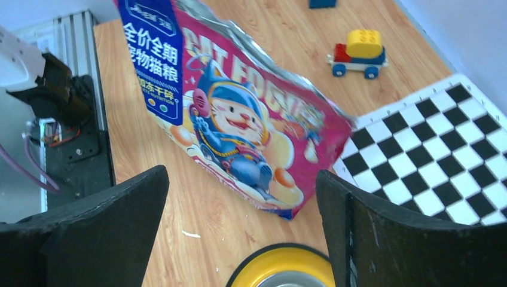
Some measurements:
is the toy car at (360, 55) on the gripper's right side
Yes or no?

Yes

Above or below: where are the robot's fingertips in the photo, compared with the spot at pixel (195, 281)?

Above

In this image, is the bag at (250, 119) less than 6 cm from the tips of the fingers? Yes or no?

No

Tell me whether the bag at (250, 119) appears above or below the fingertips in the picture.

Above

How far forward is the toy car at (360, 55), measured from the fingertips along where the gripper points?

36 cm

